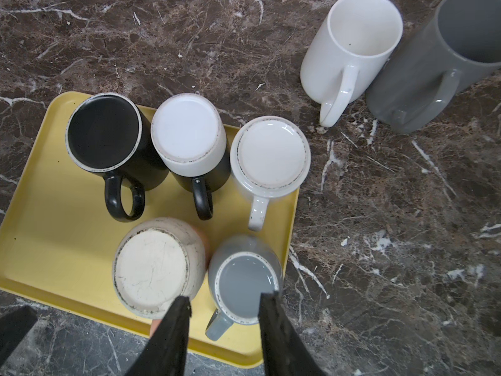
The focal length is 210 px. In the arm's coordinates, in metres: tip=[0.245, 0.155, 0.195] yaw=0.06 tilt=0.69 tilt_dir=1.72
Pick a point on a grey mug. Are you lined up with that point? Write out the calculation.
Grey mug: pixel (244, 283)
Going straight down, the gripper lands at: (229, 274)
Offset right in the image ≈ 0.013 m
Offset up in the image ≈ -0.007 m
Image right, in the arm's axes = (cos(yaw), sin(yaw)) = (cos(0.06), sin(0.06)) = (0.998, 0.060)
Image up, in the arm's axes = (-sin(yaw), cos(yaw)) = (-0.060, 0.998)
Move = offset right × image right + offset up × image up = 0.013 × (0.998, 0.060) + (-0.007) × (-0.060, 0.998) = (0.013, -0.006) m
New position = tip + move = (0.245, 0.155) + (0.013, -0.006) = (0.258, 0.149) m
Distance to move = √(0.013² + (-0.006)²) = 0.014 m
Lined up (within 0.02 m)? 0.014 < 0.02, so yes
